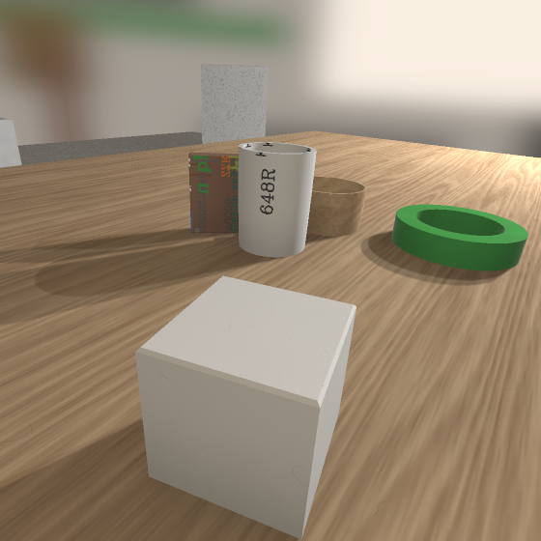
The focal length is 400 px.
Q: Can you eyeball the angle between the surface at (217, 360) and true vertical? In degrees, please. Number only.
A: 90
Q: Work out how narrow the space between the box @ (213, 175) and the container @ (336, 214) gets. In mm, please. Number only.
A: 52
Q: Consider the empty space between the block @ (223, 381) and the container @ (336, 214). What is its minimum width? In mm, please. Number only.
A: 221
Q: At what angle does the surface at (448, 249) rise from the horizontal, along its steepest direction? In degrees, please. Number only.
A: 90
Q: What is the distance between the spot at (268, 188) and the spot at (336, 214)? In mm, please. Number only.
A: 95
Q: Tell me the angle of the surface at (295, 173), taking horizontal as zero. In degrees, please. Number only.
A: 89
